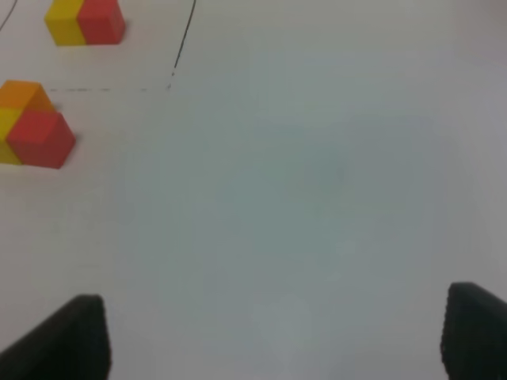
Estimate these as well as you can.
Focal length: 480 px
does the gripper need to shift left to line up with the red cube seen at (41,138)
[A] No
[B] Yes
[B] Yes
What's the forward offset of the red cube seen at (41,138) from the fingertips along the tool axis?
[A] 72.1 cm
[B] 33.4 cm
[B] 33.4 cm
